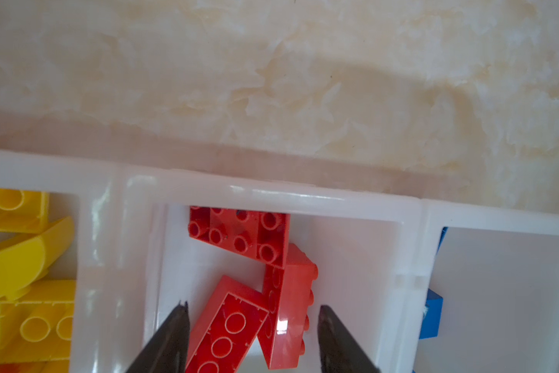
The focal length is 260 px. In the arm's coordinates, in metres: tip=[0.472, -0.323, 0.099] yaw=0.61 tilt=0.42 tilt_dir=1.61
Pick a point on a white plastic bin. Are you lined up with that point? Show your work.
White plastic bin: at (369, 236)
Spot straight below the gripper: (227, 252)
Gap right in the image ~ 0.064 m
Gap up in the image ~ 0.017 m
Image right, in the arm's axes = (cos(yaw), sin(yaw)) = (cos(0.61), sin(0.61)) = (0.820, 0.573)
Image up, in the arm's axes = (-sin(yaw), cos(yaw)) = (-0.573, 0.820)
Move = gap right * image right + gap up * image up = 0.064 * (0.820, 0.573) + 0.017 * (-0.573, 0.820) = (0.043, 0.051) m
Target = tip + move = (0.472, -0.323) + (0.043, 0.051) = (0.515, -0.272) m
Distance to move = sqrt(0.043**2 + 0.051**2) = 0.067 m
Lined up (within 0.02 m)? 0.067 >= 0.02, so no
